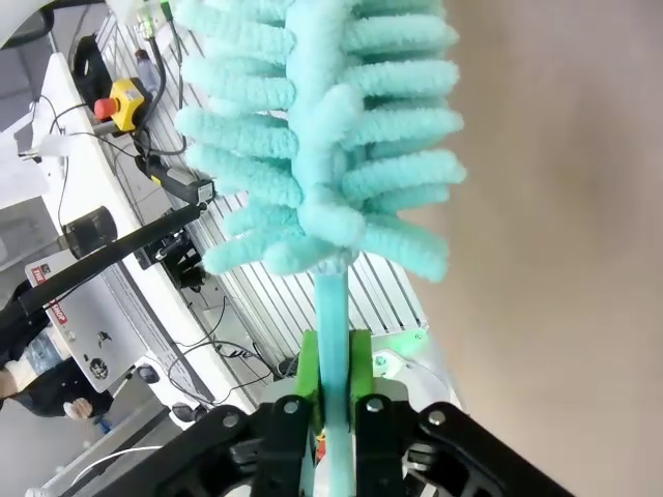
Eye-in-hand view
**Question:** Could you estimate how far the duster at 320,135 is from the camera?
A) 2.0 inches
B) 3.3 inches
**Answer:** B)

**Question:** How far apart are the spot at 168,298 and the duster at 320,135 in real space, point to point?
A) 27.7 inches
B) 41.4 inches
**Answer:** A)

**Question:** Find the depth of the spot at 122,53.
A) 23.9 inches
B) 49.2 inches
C) 11.6 inches
**Answer:** A)

**Question:** How much is the distance from the spot at 122,53 to the spot at 482,388?
A) 33.0 inches
B) 20.1 inches
**Answer:** A)

